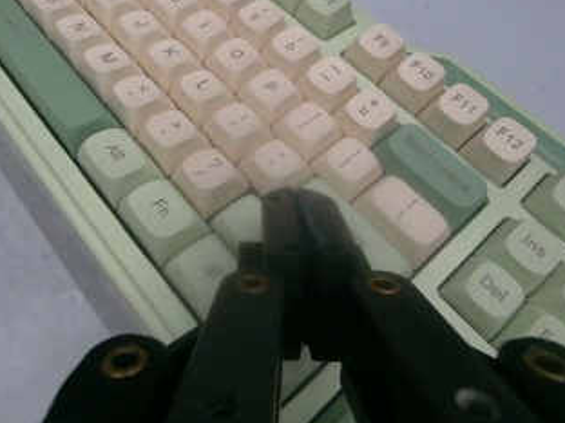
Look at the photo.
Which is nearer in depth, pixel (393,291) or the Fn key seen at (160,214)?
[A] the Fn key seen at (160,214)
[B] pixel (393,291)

B

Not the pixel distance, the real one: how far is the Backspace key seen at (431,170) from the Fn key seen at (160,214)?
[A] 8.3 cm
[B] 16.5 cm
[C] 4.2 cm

A

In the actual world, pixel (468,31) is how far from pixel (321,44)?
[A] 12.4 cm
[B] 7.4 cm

A

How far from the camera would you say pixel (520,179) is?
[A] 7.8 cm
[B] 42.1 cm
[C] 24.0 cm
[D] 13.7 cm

D

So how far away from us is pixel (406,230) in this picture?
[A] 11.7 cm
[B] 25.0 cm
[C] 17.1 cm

A

